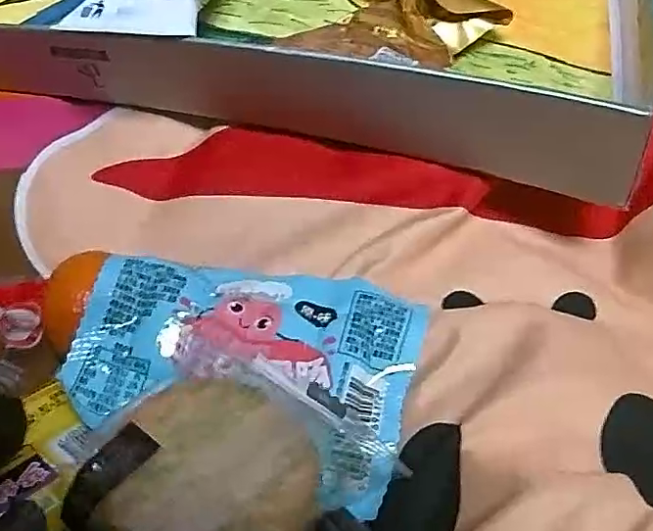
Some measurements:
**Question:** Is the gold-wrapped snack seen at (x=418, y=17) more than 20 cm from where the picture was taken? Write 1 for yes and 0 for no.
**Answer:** 1

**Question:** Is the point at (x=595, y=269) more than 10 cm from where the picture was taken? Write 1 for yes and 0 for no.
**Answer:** 1

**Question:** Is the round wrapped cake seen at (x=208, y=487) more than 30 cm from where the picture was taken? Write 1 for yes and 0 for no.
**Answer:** 0

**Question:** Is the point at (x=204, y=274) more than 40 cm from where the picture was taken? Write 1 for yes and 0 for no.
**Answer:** 0

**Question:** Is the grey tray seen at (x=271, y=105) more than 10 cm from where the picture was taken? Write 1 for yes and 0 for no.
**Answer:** 1

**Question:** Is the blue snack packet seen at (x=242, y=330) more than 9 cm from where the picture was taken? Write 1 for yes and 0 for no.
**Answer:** 1

